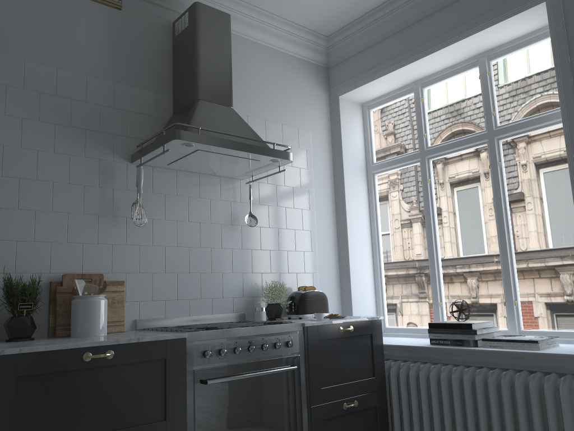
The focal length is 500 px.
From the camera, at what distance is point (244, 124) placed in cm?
317

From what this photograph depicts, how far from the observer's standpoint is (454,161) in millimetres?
3758

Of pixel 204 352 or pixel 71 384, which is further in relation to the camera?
pixel 204 352

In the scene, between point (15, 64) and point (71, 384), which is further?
point (15, 64)

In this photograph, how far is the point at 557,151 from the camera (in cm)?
319

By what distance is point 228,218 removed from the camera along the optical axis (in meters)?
3.45

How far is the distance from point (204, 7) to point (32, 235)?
1.75m

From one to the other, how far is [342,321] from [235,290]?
0.76 meters

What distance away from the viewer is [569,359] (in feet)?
8.49

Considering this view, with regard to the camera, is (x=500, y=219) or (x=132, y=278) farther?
(x=500, y=219)

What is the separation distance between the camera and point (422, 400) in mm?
3130

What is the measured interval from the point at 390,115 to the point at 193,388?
112 inches

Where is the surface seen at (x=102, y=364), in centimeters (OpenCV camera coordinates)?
(-80, 65, 216)

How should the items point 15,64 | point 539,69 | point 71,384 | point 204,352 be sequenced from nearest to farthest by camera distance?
point 71,384 → point 204,352 → point 15,64 → point 539,69

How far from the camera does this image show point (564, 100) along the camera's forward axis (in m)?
2.84

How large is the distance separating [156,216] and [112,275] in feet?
1.50

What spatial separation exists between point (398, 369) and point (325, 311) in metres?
0.63

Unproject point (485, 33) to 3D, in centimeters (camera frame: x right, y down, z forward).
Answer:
(133, -122, 333)

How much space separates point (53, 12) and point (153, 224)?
135cm

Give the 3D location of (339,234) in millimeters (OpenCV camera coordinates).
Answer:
(435, 160, 4122)

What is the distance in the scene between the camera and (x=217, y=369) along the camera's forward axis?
2528 millimetres

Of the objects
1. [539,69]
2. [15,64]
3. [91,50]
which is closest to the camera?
[15,64]

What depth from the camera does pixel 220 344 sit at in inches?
101
